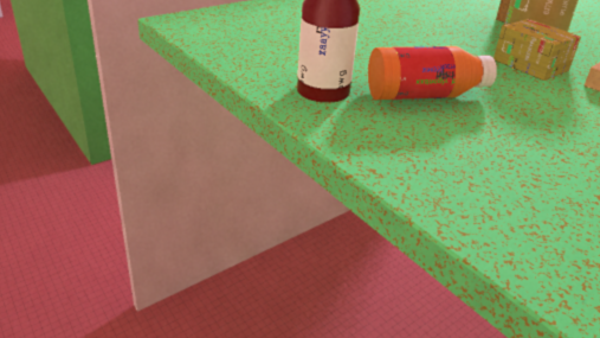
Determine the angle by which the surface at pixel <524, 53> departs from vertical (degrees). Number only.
0
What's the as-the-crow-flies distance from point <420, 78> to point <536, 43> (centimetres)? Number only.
17
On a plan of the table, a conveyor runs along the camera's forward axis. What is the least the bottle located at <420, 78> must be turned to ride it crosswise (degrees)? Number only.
10
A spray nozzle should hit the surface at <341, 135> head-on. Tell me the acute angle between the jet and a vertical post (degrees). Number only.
0
